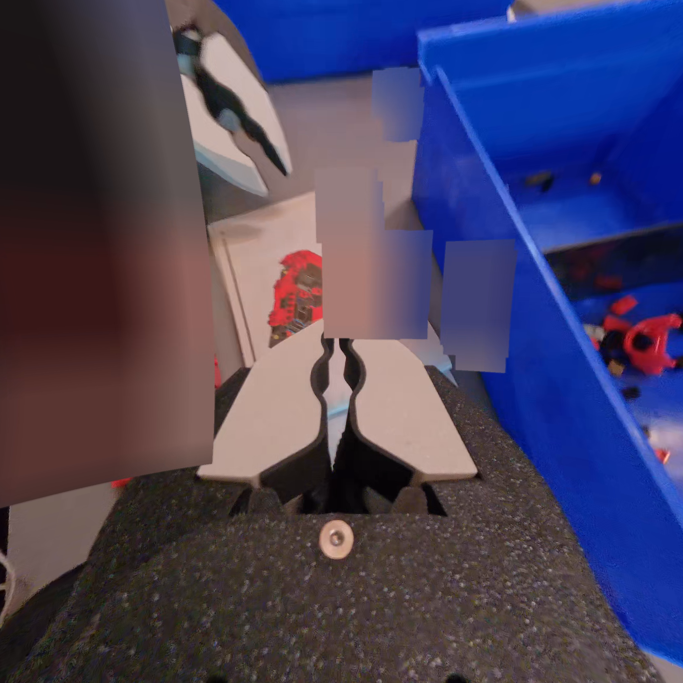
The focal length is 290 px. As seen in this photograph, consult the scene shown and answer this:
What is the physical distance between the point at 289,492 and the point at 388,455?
0.026 meters

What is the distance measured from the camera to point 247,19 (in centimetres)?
26.7

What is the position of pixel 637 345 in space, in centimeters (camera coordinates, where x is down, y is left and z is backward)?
(0.3, -19.3, -18.7)

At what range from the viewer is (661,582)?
8.4 cm

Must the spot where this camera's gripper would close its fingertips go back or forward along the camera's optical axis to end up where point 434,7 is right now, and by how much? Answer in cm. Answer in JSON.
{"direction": "forward", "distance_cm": 12.9}

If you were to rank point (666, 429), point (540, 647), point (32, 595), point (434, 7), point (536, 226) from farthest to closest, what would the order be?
point (434, 7)
point (536, 226)
point (666, 429)
point (32, 595)
point (540, 647)

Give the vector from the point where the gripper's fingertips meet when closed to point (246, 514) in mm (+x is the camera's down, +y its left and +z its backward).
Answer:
(44, 18, 86)

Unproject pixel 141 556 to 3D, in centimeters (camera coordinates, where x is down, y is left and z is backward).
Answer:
(3.8, 3.6, -5.1)

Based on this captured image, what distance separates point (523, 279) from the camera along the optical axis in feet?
0.377

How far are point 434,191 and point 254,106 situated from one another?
141 millimetres

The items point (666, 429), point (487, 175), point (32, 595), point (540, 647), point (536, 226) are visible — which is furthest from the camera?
point (536, 226)

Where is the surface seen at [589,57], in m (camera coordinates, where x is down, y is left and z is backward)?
(-0.186, -0.163, -0.188)

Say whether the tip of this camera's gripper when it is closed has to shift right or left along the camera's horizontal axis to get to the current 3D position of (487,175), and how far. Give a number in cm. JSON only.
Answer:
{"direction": "right", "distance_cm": 6.4}

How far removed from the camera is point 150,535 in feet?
0.177

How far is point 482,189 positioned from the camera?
13.1 cm

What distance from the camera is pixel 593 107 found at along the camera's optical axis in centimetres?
21.6

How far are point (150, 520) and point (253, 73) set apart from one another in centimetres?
27.2

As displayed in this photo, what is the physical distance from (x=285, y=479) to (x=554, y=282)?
0.108m

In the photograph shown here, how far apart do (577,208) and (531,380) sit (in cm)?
20.2

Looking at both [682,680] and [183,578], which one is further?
[682,680]

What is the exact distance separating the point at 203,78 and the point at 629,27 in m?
0.275

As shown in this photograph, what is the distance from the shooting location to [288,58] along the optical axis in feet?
0.984

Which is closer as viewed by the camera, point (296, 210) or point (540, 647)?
point (540, 647)

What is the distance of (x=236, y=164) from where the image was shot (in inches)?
7.89

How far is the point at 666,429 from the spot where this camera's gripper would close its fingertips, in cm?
20.7

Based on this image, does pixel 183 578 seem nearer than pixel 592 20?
Yes

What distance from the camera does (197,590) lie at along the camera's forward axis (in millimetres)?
44
